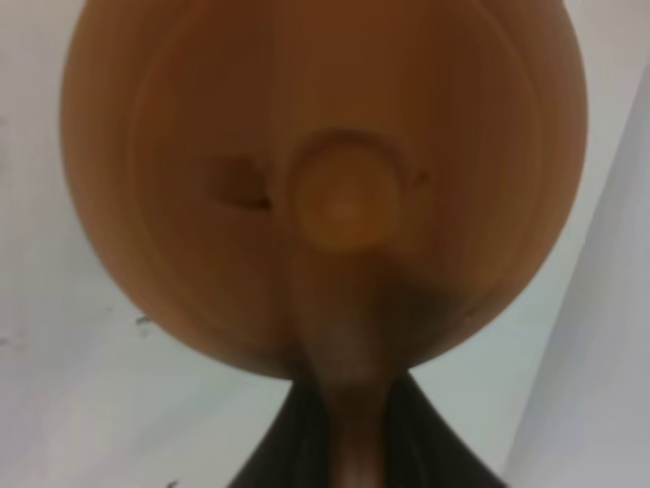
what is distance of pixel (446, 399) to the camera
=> The depth is 0.40m.
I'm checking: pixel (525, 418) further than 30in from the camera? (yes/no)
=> no
